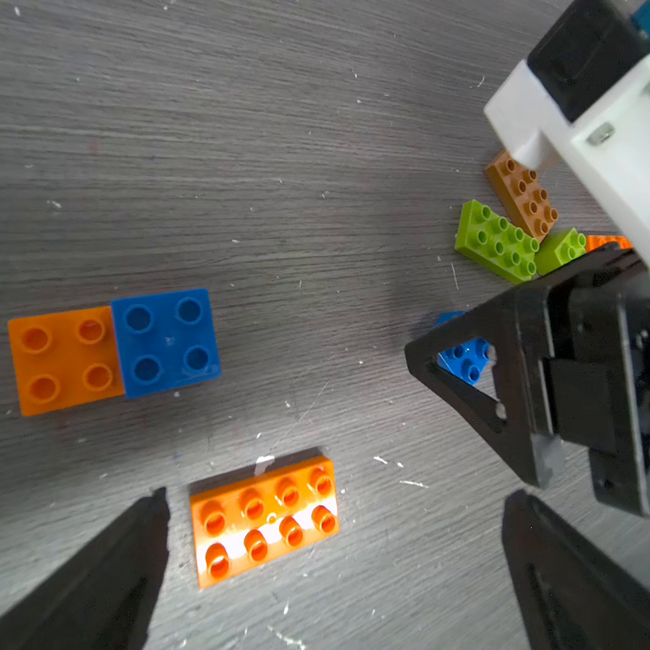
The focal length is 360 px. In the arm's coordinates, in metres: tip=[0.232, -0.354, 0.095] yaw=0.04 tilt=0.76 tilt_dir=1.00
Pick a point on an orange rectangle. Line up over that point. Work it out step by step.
Orange rectangle: pixel (265, 521)
Going straight down, the gripper lands at: (242, 454)
Offset right in the picture: about 0.008 m
Offset up in the picture: about -0.025 m
Picture right, in the arm's axes = (cos(yaw), sin(yaw)) = (cos(0.04), sin(0.04)) = (0.999, 0.040)
Picture up, in the arm's axes = (-sin(yaw), cos(yaw)) = (-0.040, 0.999)
Move = offset right * picture right + offset up * picture up = 0.008 * (0.999, 0.040) + (-0.025) * (-0.040, 0.999) = (0.009, -0.025) m
Goal = tip + move = (0.232, -0.354) + (0.009, -0.025) = (0.241, -0.379) m
Length of the move = sqrt(0.009^2 + (-0.025)^2) = 0.027 m
Lined up before moving (within 0.02 m)? 0.027 >= 0.02, so no
